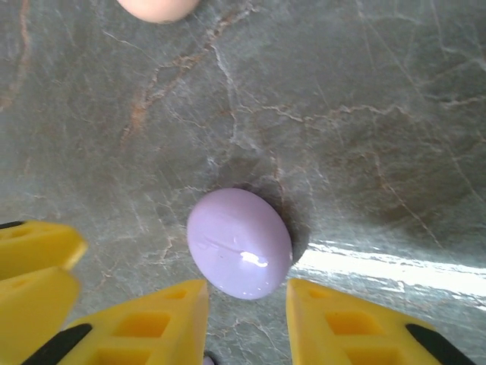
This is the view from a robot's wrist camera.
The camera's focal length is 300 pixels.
**Am I, at my fingertips, closer than 50 mm to the lilac case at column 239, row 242? True or false?**
true

